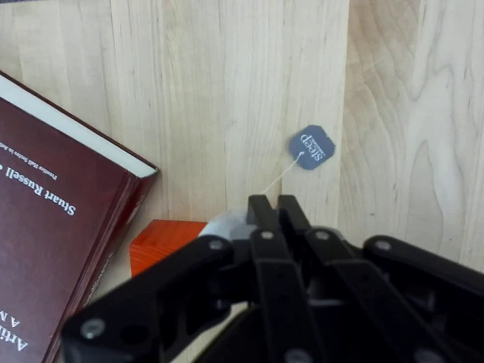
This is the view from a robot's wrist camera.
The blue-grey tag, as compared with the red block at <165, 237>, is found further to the right in the image.
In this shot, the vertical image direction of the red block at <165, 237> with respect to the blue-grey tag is down.
